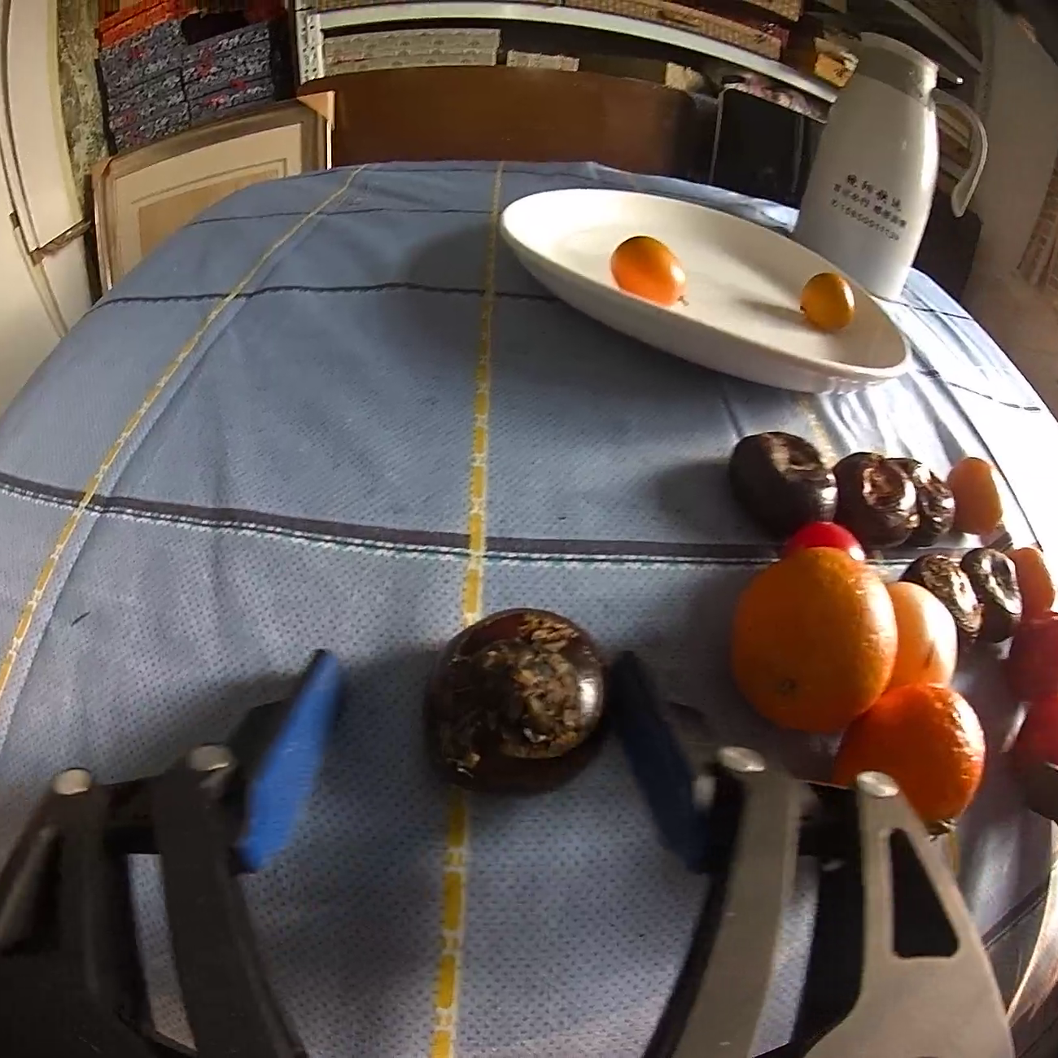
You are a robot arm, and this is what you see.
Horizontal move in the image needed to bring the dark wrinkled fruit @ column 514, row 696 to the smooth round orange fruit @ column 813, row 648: right.
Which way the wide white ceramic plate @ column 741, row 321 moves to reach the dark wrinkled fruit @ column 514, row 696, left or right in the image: left.
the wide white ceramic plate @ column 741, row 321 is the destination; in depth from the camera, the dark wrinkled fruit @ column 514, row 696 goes farther
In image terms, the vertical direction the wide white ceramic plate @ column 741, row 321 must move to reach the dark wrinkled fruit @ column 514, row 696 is down.
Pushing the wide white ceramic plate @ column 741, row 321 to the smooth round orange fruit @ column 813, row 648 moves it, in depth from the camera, closer
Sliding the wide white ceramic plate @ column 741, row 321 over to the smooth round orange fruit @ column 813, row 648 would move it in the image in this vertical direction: down.
